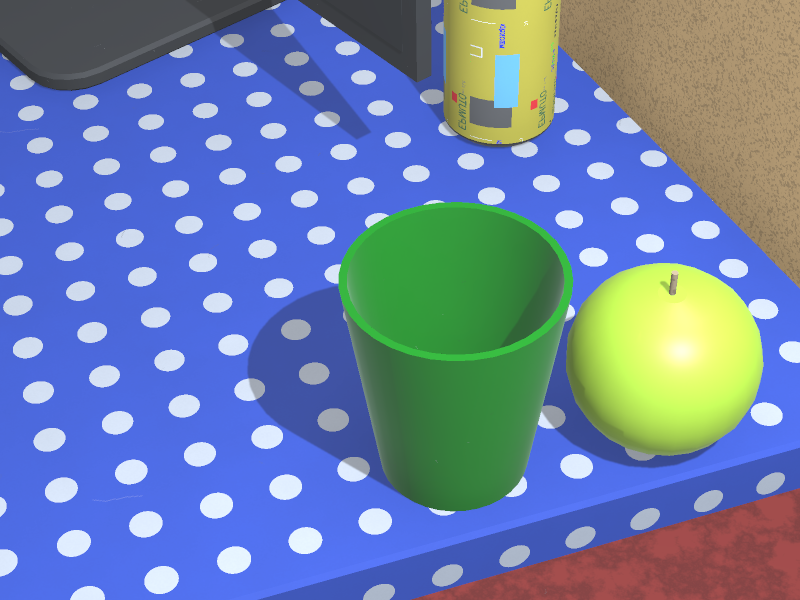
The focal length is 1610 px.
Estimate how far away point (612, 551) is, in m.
1.749
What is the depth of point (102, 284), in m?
0.695
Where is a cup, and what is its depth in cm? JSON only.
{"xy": [455, 307], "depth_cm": 61.1}
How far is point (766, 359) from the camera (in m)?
0.655
